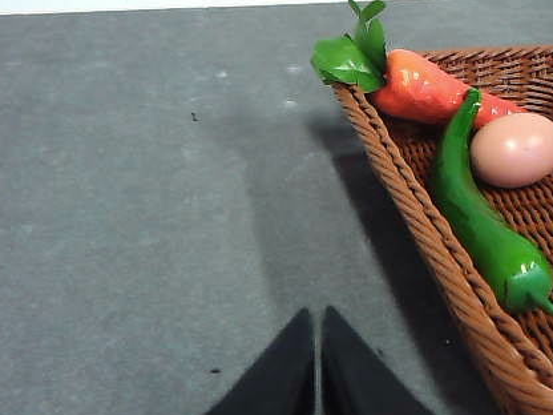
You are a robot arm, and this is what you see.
the depth at the surface at 99,209? (Unit: mm)
Answer:
About 374 mm
How much distance separates the camera from the surface at 297,285? (Unit: mm)
Answer:
About 314 mm
What's the additional depth of the surface at 208,37 compared with the surface at 114,249? (Unit: mm)
Answer:
About 283 mm
Depth estimate for the surface at 239,204, please. (Unit: mm)
Answer:
About 375 mm
